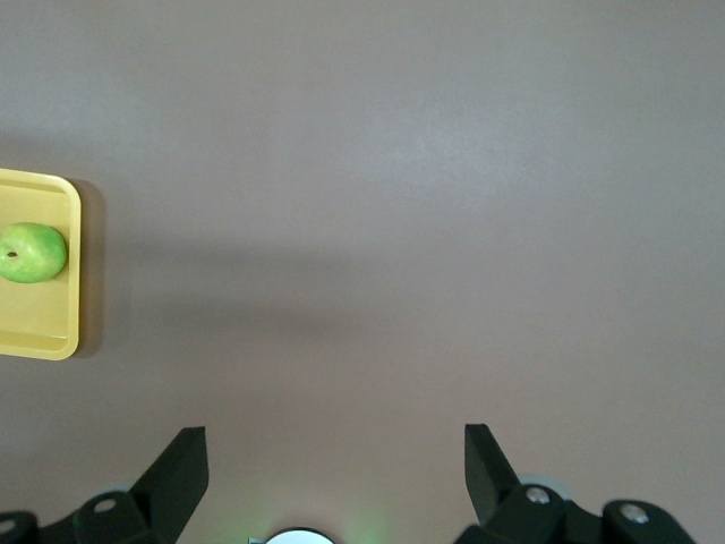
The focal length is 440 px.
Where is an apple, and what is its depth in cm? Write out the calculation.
Pixel: (34, 254)
Edges: (33, 223), (33, 282)
Apparent size = 282 - 223 = 59 px
True size ≈ 7.8 cm
Distance = focal length · true size / apparent size = 440 · 7.8 / 59 = 58.2 cm
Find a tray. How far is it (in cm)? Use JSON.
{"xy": [39, 312], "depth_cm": 64.3}
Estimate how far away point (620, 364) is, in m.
0.645
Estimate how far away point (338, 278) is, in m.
0.630
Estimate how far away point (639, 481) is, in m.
0.677
